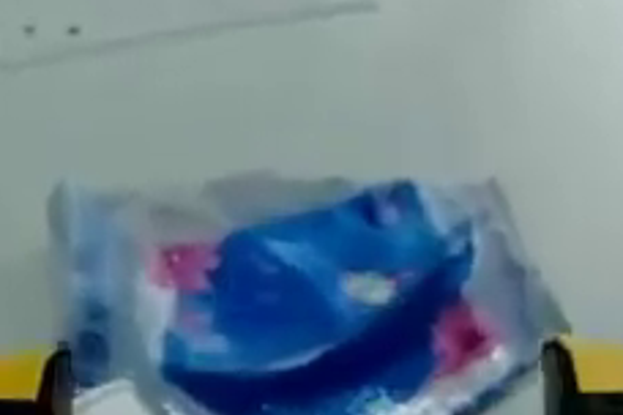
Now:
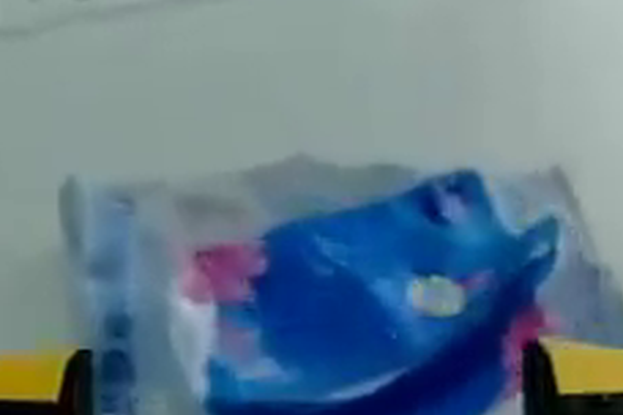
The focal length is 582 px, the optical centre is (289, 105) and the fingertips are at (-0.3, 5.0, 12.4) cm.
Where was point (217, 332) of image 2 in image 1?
[176, 312]
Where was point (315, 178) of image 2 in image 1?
[275, 191]
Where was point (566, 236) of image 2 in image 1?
[488, 238]
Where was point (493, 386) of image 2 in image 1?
[423, 368]
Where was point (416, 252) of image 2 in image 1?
[355, 252]
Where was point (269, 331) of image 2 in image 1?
[221, 315]
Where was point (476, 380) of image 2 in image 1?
[407, 362]
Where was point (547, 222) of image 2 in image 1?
[464, 224]
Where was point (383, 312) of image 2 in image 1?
[321, 300]
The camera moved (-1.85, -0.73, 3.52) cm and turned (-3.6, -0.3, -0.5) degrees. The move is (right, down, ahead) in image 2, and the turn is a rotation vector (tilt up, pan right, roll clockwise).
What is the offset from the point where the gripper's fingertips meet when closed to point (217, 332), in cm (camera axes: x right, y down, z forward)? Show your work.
Match in image 1: (176, 312)
Lens distortion: noticeable, but triangulation still works here
With the camera's turn undone = (176, 312) rotated by (3.6, 0.3, 0.5) degrees = (180, 271)
Shift in y = 271 - 332 = -61 px
Pixels from centre = 271 - 105 = 166 px
Depth = (focal length * move down - pixels from centre * move ahead) / shift = (582 * (-0.73) - 166 * 3.52) / (-61) = (-424.86 - 584.32) / (-61) = -1009.18 / (-61) = 16.5 cm
Right of the camera ~ -2.2 cm
Down from the camera ~ 6.9 cm
Offset = (right, down, depth) - fingertips = (-2.2, 6.9, 16.5) - (-0.3, 5.0, 12.4) = (-1.9, 1.9, 4.1) cm
Between the fingers? no
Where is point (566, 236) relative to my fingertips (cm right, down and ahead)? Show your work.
Match in image 1: (488, 238)
Lens distortion: too large to triangulate
Estimated depth ~ 22.1 cm
Right of the camera ~ 11.7 cm
Down from the camera ~ 5.5 cm
Offset = (right, down, depth) - fingertips = (11.7, 5.5, 22.1) - (-0.3, 5.0, 12.4) = (12.0, 0.5, 9.7) cm
Between the fingers? no
